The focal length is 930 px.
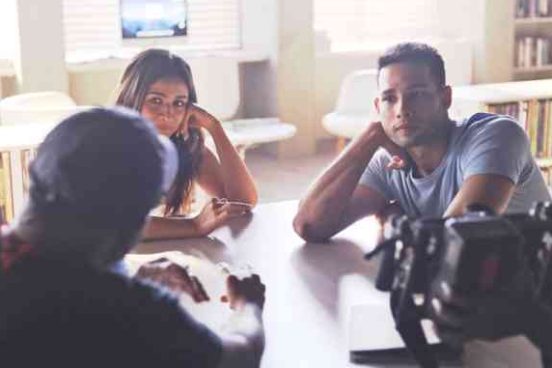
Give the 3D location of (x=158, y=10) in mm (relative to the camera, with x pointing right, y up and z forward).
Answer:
(-812, 1203, 6476)

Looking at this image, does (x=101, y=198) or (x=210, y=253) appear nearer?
(x=101, y=198)

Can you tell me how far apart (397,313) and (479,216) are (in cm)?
23

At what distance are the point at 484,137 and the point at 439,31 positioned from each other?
6254 mm

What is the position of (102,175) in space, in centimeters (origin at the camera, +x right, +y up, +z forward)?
(-21, 1, 111)

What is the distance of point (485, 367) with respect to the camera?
1.50m

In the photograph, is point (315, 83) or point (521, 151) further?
point (315, 83)

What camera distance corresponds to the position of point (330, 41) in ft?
25.7

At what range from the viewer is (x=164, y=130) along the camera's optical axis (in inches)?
108

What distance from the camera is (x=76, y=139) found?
1137mm

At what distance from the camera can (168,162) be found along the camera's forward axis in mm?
1195

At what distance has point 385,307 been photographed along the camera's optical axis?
5.74ft

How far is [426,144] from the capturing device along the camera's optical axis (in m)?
2.42

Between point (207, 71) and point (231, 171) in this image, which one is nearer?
point (231, 171)

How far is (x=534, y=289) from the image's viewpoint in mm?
1227

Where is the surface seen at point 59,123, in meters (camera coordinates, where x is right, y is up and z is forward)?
(-0.28, 0.08, 1.19)

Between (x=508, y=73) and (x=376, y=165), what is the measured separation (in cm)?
566

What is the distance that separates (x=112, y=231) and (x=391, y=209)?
1.47m

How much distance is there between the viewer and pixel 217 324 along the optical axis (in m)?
1.69

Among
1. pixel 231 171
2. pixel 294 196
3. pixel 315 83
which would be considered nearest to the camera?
pixel 231 171

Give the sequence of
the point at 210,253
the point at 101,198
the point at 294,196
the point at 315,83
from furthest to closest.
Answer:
1. the point at 315,83
2. the point at 294,196
3. the point at 210,253
4. the point at 101,198

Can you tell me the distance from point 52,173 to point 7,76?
5775 millimetres

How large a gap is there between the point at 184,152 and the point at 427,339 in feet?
4.75
